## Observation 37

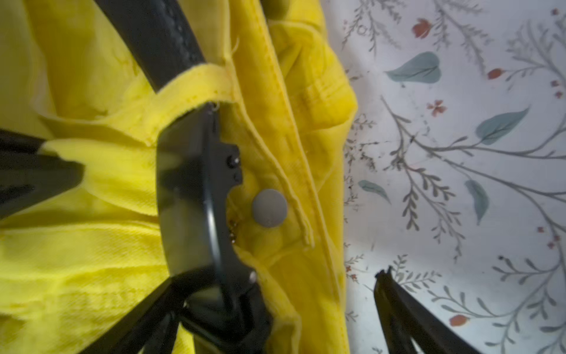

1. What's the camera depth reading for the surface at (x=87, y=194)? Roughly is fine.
118 mm
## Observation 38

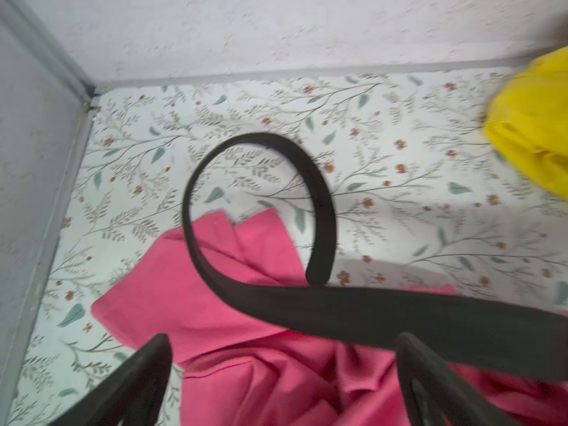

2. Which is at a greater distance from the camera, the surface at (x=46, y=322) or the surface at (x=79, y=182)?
the surface at (x=79, y=182)
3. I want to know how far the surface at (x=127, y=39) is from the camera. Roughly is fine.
401 mm
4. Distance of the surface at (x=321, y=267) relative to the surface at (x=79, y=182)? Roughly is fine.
380 mm
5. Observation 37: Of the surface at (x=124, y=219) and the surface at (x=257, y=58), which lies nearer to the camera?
the surface at (x=257, y=58)
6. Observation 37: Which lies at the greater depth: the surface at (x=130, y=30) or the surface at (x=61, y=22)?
the surface at (x=61, y=22)
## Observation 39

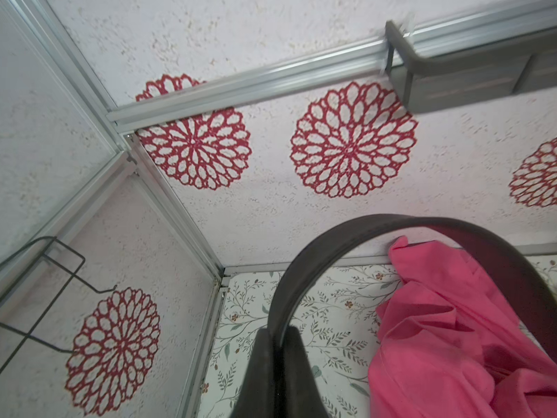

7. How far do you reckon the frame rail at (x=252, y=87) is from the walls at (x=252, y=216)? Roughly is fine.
278 mm
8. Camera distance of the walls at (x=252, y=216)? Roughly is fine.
548 mm
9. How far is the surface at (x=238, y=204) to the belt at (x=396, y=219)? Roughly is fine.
457 mm
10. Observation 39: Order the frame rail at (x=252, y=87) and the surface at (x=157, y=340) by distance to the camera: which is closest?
the frame rail at (x=252, y=87)
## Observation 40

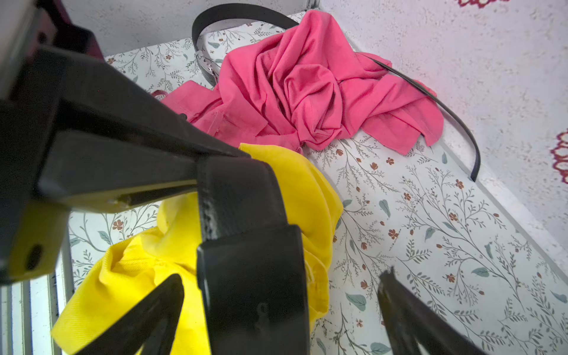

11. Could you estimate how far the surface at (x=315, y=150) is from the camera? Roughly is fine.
401 mm
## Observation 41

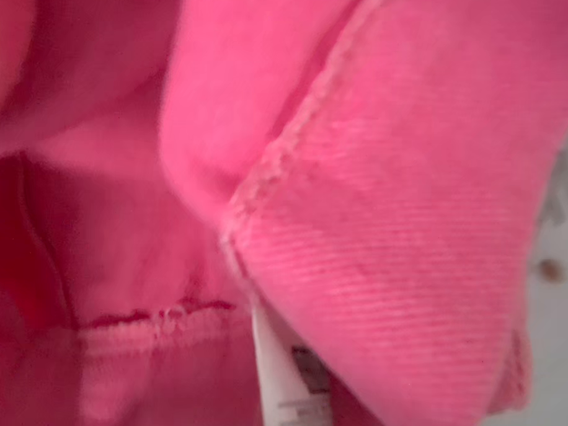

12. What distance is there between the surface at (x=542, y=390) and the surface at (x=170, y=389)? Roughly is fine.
99 mm
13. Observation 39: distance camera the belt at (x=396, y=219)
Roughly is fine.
88 mm
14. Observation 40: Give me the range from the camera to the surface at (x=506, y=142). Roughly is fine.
389 mm
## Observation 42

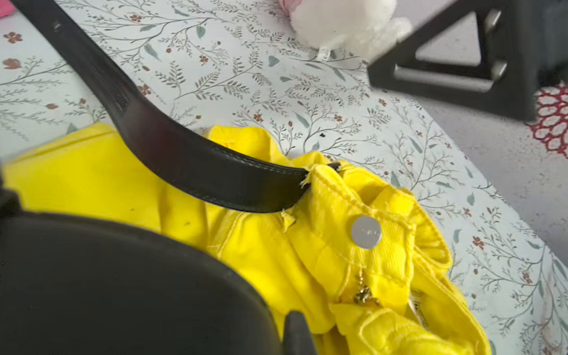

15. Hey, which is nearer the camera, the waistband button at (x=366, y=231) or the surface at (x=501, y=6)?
the surface at (x=501, y=6)
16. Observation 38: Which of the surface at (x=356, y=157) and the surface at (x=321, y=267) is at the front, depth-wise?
the surface at (x=321, y=267)
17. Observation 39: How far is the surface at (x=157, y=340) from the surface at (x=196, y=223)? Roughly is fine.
241 mm
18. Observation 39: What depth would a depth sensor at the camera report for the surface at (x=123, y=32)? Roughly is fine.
322 mm
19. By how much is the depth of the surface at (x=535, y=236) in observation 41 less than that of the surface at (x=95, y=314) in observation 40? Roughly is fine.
52 mm
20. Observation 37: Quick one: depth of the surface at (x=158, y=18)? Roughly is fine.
64 mm
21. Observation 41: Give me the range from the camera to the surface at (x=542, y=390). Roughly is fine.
108 mm
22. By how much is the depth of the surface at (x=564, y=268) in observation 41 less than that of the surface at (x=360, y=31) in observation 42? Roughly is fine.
359 mm
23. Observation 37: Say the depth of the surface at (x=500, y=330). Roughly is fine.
131 mm
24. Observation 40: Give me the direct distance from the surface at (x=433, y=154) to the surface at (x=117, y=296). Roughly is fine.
566 mm
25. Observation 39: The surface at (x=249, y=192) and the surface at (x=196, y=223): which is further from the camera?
the surface at (x=196, y=223)
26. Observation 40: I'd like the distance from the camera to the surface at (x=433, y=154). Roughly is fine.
440 mm
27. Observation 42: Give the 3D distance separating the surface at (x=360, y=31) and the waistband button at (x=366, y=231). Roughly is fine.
346 mm
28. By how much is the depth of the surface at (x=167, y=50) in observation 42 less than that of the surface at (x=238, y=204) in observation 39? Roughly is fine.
108 mm
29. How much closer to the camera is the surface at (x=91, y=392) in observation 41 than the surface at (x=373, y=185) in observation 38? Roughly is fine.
225 mm
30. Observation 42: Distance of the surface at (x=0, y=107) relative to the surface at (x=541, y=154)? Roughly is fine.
742 mm
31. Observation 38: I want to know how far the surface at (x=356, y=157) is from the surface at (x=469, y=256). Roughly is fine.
188 mm
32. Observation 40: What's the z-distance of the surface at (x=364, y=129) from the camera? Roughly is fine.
442 mm
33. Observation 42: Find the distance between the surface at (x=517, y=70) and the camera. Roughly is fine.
142 mm
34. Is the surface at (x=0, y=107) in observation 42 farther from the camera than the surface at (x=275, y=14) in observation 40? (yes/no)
no
